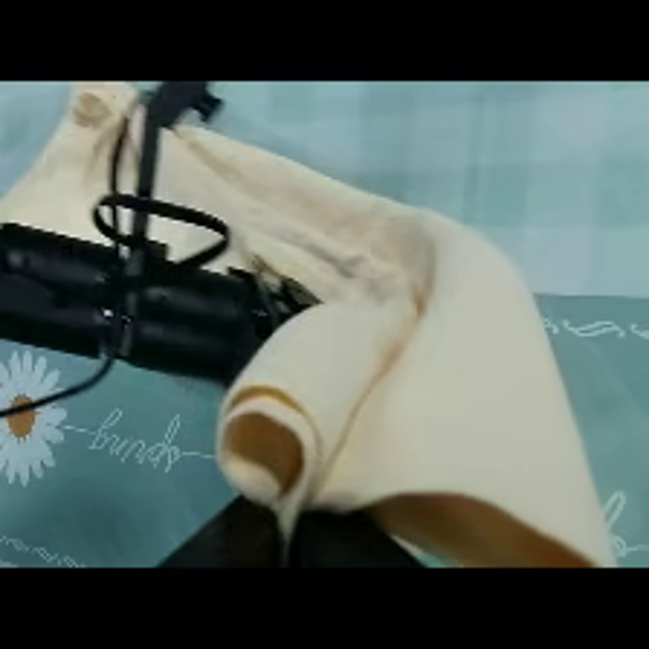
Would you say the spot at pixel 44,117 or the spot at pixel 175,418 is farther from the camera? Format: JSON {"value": "spot at pixel 44,117"}
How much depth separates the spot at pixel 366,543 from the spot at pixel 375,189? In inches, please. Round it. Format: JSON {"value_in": 12}
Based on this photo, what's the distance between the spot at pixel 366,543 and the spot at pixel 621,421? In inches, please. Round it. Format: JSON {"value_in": 11}
